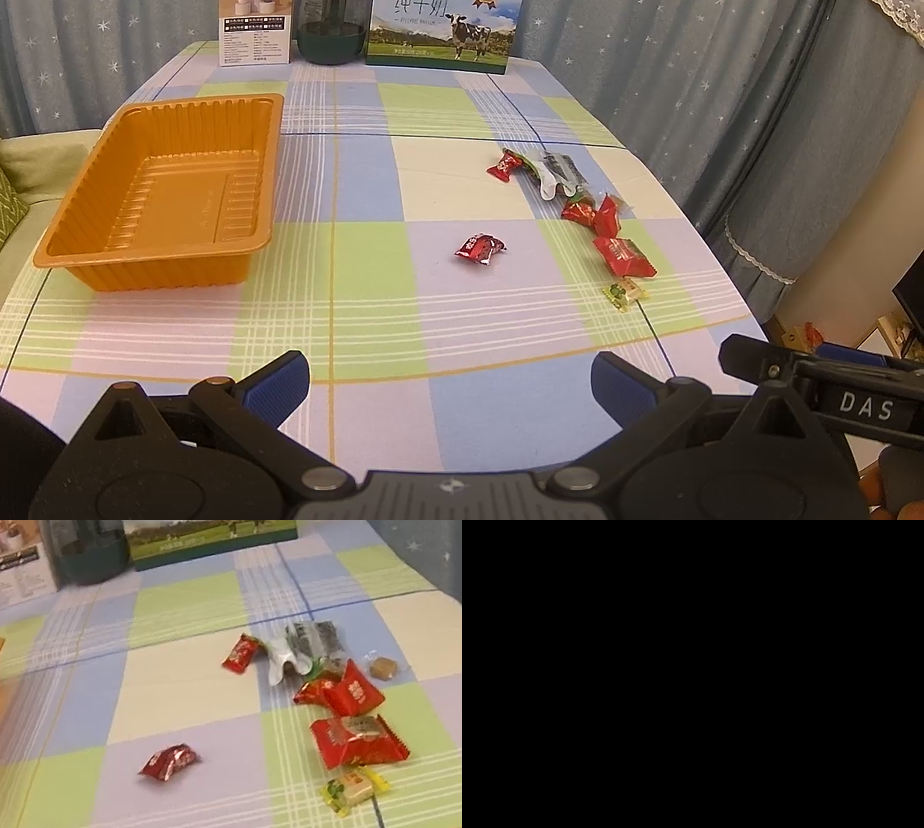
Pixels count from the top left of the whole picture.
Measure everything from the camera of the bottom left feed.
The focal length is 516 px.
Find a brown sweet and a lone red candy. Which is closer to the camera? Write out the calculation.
Brown sweet: pixel (385, 668), depth ~ 47.8 cm
Lone red candy: pixel (169, 762), depth ~ 40.8 cm
Comparison: 40.8 < 47.8
Closer to the camera: lone red candy
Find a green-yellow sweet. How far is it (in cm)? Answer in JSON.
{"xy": [354, 790], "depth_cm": 36.7}
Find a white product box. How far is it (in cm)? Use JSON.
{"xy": [11, 550], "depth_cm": 72.2}
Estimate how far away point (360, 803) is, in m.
0.371
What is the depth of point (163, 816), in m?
0.385
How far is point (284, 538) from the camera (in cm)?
79.9
